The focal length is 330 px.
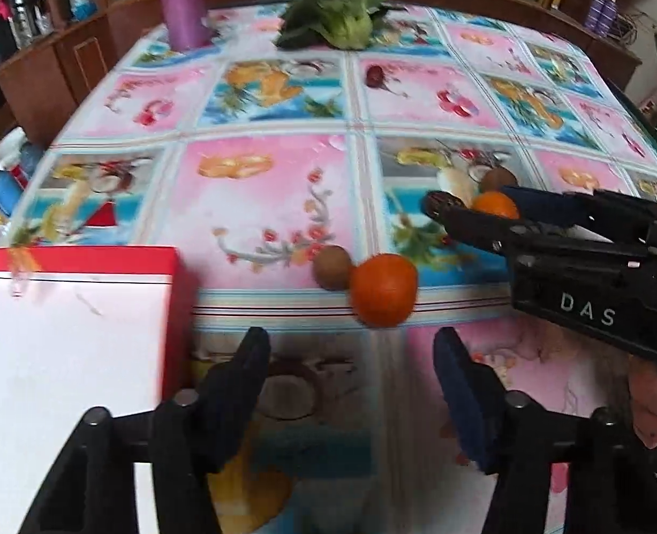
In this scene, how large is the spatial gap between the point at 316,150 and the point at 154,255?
135 mm

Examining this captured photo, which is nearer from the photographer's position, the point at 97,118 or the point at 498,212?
the point at 498,212

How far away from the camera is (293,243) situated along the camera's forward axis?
0.601 ft

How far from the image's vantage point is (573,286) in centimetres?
8.3

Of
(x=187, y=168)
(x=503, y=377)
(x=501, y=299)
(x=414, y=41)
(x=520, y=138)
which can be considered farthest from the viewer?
(x=414, y=41)

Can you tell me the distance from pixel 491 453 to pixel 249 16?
568 mm

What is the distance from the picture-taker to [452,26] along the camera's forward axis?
1.222 ft

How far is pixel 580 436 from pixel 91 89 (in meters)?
1.557

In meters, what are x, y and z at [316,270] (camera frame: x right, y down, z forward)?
(-0.006, 0.002, 0.158)

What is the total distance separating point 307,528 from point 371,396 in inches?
2.72

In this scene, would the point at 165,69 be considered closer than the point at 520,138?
No

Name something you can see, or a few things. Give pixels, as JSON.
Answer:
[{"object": "red-rimmed white box", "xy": [48, 370]}]

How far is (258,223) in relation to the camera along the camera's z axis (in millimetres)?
190

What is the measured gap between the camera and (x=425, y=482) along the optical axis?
118 mm

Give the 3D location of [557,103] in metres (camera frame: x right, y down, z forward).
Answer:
(0.278, -0.199, 0.294)

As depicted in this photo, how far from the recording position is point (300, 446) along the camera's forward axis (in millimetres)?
128

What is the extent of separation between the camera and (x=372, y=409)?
0.450 ft

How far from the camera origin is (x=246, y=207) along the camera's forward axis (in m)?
0.196
